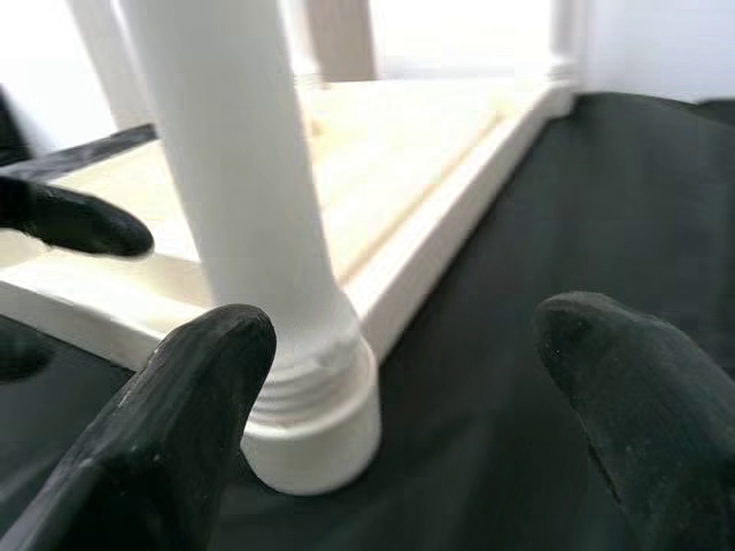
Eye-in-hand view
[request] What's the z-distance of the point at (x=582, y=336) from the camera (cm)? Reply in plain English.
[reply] Roughly 8.4 centimetres.
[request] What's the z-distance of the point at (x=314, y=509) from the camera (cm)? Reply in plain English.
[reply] Roughly 13.8 centimetres.
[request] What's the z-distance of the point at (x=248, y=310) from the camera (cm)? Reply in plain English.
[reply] Roughly 9.2 centimetres.
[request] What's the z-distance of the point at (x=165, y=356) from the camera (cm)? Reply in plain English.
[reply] Roughly 7.2 centimetres.
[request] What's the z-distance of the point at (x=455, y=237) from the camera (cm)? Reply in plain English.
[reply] Roughly 25.1 centimetres.
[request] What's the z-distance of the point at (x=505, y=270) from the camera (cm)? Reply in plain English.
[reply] Roughly 23.6 centimetres.
